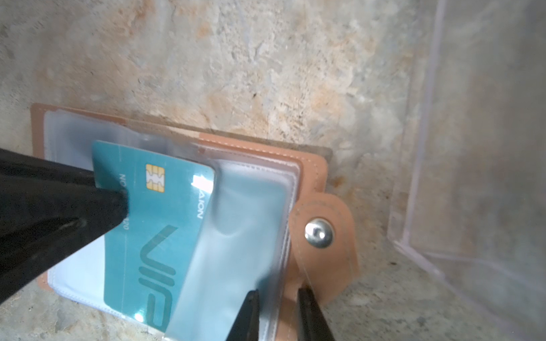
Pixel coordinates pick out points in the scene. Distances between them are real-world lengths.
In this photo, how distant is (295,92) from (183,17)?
0.063 m

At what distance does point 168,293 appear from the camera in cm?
12.1

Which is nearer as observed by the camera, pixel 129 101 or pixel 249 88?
pixel 249 88

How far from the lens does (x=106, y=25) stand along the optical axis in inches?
4.69

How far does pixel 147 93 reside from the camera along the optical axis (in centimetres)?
11.6

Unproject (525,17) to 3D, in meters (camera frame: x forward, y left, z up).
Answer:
(0.069, -0.079, 0.045)

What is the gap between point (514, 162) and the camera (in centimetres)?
7.3

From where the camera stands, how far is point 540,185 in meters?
0.072

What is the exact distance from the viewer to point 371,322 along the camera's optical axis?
9.4 centimetres

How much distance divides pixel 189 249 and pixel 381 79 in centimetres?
11.0

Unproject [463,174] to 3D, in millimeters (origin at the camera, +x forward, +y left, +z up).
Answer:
(78, -68, -1)

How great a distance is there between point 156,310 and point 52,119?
0.397 ft

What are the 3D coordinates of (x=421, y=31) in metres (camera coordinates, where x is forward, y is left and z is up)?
(0.077, -0.052, 0.045)

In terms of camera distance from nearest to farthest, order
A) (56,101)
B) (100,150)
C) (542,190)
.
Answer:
(542,190), (100,150), (56,101)

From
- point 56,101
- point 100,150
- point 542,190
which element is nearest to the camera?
point 542,190

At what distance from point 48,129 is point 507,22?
22.2 cm

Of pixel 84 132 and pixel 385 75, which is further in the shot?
pixel 84 132

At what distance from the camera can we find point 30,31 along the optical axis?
5.35 inches

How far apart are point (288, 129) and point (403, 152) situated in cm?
4.5

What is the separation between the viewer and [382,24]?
8.1cm

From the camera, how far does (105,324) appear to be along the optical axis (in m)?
0.144

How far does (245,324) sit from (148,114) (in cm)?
10.1

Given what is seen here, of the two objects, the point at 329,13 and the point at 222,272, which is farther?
the point at 222,272
